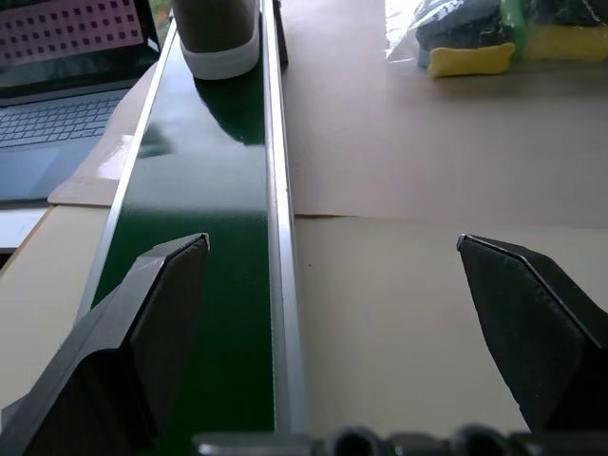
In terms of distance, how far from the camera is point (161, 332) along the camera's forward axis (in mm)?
70

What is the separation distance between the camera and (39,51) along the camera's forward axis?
570 mm

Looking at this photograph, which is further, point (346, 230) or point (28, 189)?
point (28, 189)

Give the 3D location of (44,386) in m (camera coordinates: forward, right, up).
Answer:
(0.055, -0.038, -0.024)

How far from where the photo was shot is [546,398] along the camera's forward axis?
0.07m

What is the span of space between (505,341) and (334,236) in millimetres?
172

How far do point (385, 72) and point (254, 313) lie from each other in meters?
0.31

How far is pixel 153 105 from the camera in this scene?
257 millimetres

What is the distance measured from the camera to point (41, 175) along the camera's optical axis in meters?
0.46

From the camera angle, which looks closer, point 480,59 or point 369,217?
point 369,217

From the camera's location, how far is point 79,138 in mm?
495

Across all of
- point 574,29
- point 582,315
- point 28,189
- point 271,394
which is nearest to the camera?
point 582,315

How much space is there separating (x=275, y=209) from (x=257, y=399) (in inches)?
3.41

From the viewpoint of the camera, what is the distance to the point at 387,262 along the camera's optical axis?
0.23 metres

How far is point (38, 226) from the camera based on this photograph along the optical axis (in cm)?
29.7

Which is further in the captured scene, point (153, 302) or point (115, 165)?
point (115, 165)

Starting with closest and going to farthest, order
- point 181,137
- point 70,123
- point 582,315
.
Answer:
point 582,315, point 181,137, point 70,123

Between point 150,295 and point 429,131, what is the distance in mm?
287

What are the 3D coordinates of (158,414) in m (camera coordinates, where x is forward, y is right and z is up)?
(0.067, -0.026, -0.034)

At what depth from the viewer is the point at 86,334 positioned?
0.201ft

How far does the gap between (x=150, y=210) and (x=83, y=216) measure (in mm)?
148

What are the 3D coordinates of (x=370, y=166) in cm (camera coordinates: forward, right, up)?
(28.8, 5.2, 4.8)

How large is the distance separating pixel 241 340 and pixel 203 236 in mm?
54
